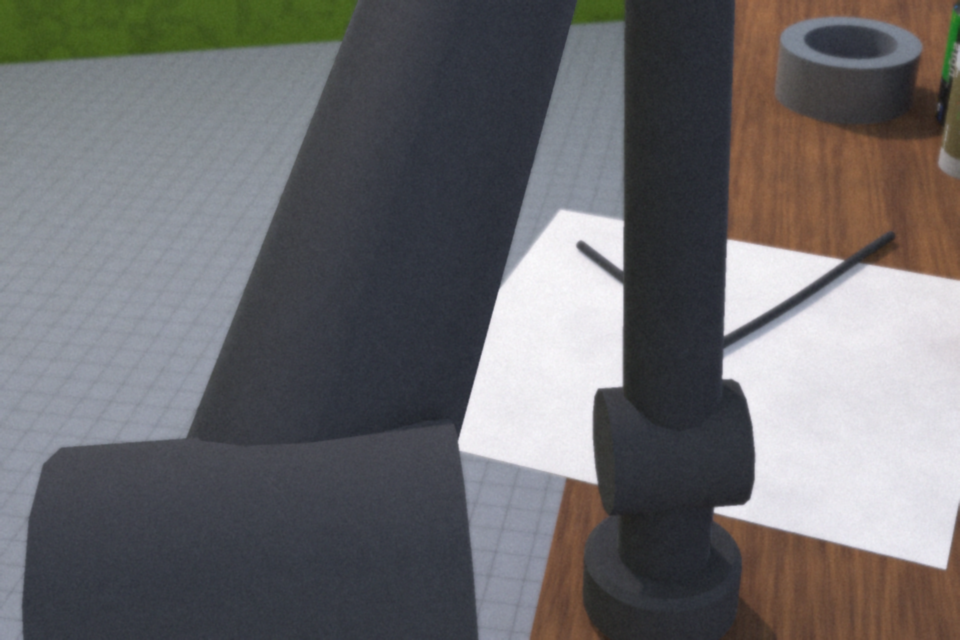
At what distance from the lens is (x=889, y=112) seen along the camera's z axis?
1.137 metres

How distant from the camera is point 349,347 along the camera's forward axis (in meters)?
0.221

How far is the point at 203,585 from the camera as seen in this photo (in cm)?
19.1

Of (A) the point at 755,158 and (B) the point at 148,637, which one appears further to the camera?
(A) the point at 755,158

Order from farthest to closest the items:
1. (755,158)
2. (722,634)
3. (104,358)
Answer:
(104,358) > (755,158) > (722,634)

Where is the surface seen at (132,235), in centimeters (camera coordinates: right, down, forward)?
(-66.7, -16.2, 270.0)

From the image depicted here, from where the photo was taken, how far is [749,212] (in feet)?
3.323

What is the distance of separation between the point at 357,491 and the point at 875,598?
536 millimetres

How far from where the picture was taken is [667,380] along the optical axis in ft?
1.946

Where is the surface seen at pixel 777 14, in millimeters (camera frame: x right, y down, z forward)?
(285, -293, 1347)

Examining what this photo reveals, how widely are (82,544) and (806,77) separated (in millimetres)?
1018

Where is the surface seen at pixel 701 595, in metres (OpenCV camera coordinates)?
(0.100, 0.124, 0.635)

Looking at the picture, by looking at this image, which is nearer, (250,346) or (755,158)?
(250,346)

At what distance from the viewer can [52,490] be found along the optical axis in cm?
20.1

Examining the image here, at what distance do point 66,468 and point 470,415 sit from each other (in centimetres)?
60.7

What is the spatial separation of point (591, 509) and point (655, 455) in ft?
0.483

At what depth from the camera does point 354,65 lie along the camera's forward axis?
26.0 centimetres

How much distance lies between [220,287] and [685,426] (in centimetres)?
201.2

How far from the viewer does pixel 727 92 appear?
1.827 ft

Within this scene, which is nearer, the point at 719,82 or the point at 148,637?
the point at 148,637

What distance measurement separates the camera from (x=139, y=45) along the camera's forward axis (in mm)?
3460

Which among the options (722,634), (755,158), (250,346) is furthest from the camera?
(755,158)

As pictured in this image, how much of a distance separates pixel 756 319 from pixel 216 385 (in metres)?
0.687
